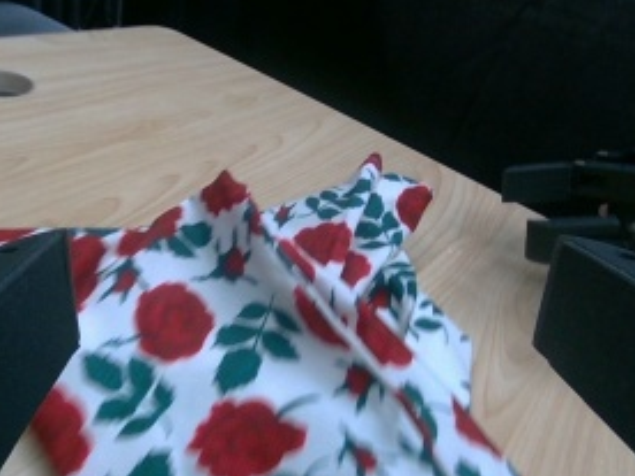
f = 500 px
how much behind the surface at 233,286 is the surface at 201,146
[centimetres]
15.1
Which is farther away in this picture, the surface at 516,189 or the surface at 297,106?
surface at 297,106
Let me know how far beyond the surface at 173,152 the surface at 199,70 sits along the viewing direction. [centimetres]
14.0
Compute the norm of the vector from the surface at 233,286 to the surface at 47,106. [centimetres]
23.7
Let me know the depth of the surface at 47,106. [centimetres]
34.1
Distance between the surface at 199,70 and the surface at 173,152 please
[centimetres]
17.6
Judging from the image, how far is the surface at 516,189 from the surface at 297,106 in centimetres?
21.6
